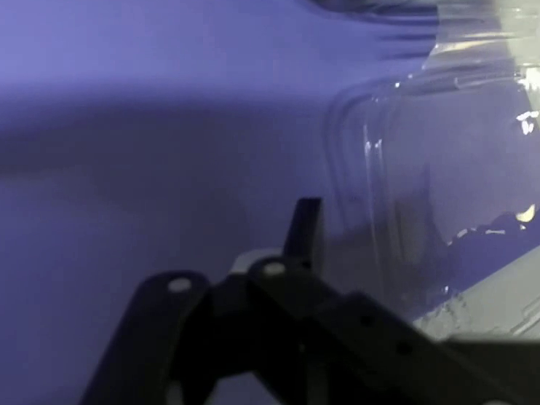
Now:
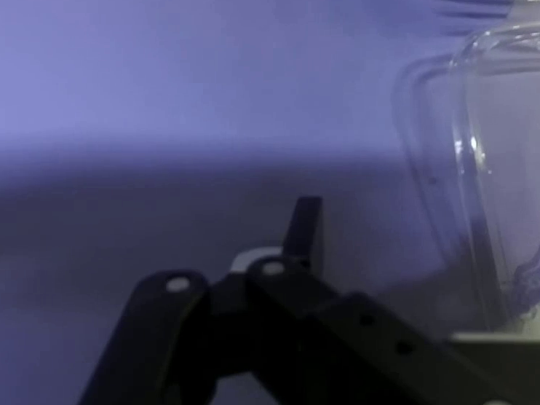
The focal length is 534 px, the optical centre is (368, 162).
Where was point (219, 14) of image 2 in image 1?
[163, 51]
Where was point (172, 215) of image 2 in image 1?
[113, 238]
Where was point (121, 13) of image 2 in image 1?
[72, 56]
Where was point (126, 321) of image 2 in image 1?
on the gripper
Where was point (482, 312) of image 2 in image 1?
hidden
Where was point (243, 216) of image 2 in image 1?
[175, 237]
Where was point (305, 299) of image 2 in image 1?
on the gripper
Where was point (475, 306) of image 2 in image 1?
hidden
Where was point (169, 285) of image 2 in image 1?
on the gripper
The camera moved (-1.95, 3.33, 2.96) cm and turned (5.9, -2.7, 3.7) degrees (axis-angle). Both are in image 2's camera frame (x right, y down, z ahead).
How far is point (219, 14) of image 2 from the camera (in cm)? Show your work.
Same point in image 1: (163, 51)
Lens distortion: small
With the camera's turn undone = (163, 51) rotated by (-5.9, 2.7, -3.7) degrees = (189, 121)
Disparity in y = 121 − 14 = 107 px
Pixels from centre = 121 − 162 = -41 px
Depth = (focal length × move down − pixels from centre × move ahead) / disparity = (534 × 3.33 − (-41) × 2.96) / 107 = (1778.22 − (-121.36)) / 107 = 1899.58 / 107 = 17.8 cm
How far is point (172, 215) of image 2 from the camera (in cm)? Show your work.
Same point in image 1: (113, 238)
Lens distortion: small
With the camera's turn undone = (113, 238) rotated by (-5.9, 2.7, -3.7) degrees = (145, 309)
Disparity in y = 309 − 215 = 94 px
Pixels from centre = 309 − 162 = 147 px
Depth = (focal length × move down − pixels from centre × move ahead) / disparity = (534 × 3.33 − 147 × 2.96) / 94 = (1778.22 − 435.12) / 94 = 1343.1 / 94 = 14.3 cm
